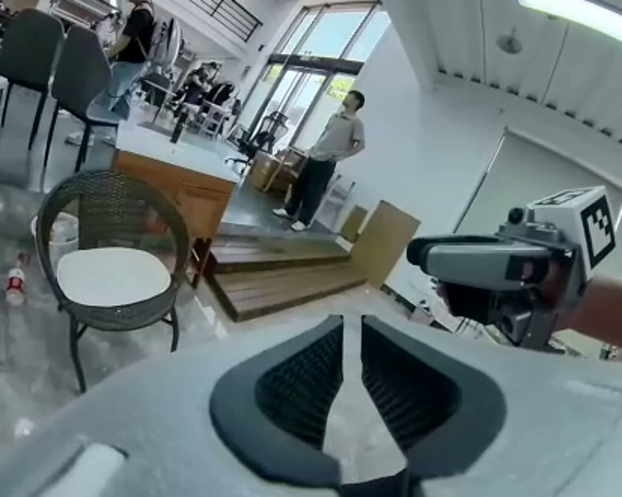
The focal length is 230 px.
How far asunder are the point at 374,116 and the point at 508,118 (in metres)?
1.78

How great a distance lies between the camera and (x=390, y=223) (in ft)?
8.78

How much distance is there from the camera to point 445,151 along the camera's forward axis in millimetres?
2222

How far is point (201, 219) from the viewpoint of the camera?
1.19 metres

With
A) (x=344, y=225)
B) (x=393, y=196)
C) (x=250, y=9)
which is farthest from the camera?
(x=250, y=9)

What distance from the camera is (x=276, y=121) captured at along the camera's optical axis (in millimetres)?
3660

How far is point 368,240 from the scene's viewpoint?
2828mm

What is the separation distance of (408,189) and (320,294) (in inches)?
65.42

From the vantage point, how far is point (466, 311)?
0.17m

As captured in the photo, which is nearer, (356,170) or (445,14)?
(445,14)

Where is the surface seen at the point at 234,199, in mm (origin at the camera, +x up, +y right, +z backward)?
(484, -801, -2320)

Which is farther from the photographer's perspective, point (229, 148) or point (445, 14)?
point (229, 148)

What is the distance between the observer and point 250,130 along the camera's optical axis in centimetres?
466.4

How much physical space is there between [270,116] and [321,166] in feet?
7.55

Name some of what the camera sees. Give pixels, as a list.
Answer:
- cushion [112,271]

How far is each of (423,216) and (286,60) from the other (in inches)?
189.91

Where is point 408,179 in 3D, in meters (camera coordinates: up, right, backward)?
(0.828, 1.189, -2.519)

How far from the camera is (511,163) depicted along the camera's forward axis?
73.39 inches
